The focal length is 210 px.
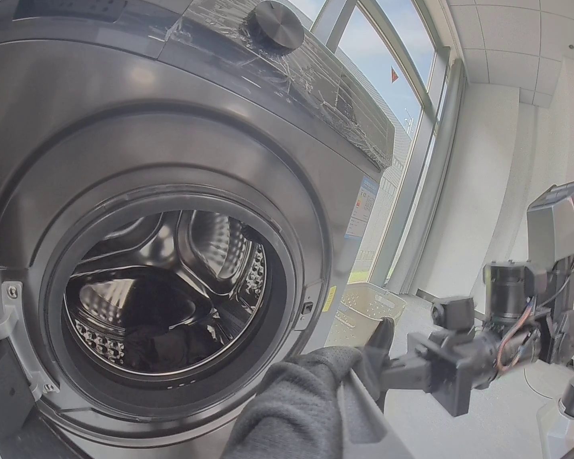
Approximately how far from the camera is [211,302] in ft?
1.812

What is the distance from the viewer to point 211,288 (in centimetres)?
54.7

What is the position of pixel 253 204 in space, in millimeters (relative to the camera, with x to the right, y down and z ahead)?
(-37, -27, 229)

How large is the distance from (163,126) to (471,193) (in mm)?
2546

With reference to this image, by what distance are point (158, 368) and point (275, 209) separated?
34.3 cm

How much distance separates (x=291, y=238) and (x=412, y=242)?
6.741 feet

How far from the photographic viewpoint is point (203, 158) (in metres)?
0.188

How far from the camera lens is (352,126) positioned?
0.854ft

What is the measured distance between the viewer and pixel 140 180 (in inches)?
6.25

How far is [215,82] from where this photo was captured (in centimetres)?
15.9

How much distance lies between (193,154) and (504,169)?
8.794ft

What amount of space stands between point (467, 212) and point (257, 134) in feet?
7.953

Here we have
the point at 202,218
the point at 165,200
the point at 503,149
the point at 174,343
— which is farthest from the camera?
the point at 503,149

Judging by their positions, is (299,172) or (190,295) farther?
(190,295)

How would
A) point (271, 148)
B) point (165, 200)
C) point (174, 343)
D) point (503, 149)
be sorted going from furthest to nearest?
1. point (503, 149)
2. point (174, 343)
3. point (271, 148)
4. point (165, 200)

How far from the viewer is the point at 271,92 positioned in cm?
19.0

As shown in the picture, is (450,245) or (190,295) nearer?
(190,295)

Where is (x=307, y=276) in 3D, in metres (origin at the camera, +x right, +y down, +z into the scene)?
(0.031, 0.074, 0.324)

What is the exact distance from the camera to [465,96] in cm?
168.9

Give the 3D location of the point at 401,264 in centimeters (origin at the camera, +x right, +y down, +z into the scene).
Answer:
(119.4, 34.7, 193.6)

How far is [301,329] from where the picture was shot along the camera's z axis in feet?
1.163

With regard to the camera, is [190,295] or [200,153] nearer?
[200,153]

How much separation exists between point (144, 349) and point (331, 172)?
47.7 cm
